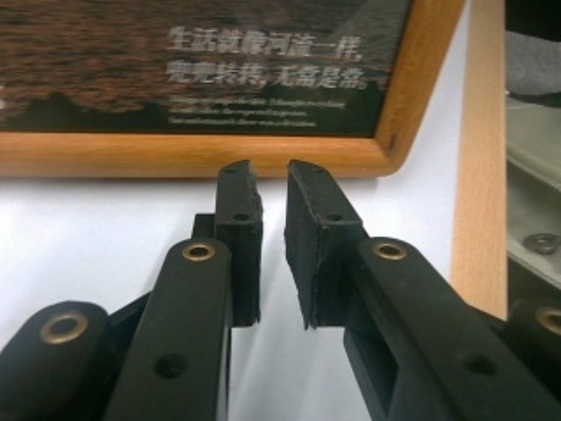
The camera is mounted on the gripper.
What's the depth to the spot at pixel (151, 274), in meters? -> 0.118 meters.
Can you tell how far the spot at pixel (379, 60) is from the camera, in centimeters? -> 13.1 centimeters.
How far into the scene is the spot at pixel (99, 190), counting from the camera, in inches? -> 5.3 inches.
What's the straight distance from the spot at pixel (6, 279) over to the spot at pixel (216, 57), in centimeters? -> 9.8 centimeters.
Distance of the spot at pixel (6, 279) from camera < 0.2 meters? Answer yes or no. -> Yes.
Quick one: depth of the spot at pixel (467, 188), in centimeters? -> 16.6 centimeters.
